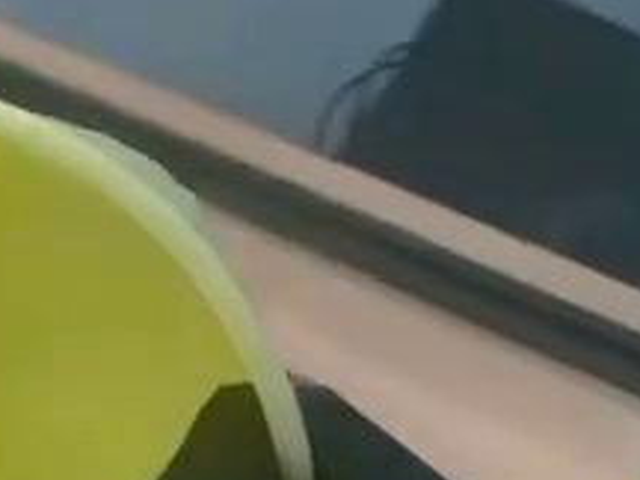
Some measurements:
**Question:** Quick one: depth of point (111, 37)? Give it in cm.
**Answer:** 136.1 cm

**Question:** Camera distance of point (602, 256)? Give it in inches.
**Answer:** 29.4 in

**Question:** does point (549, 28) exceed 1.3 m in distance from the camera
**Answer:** No

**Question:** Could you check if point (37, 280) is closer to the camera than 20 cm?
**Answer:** Yes

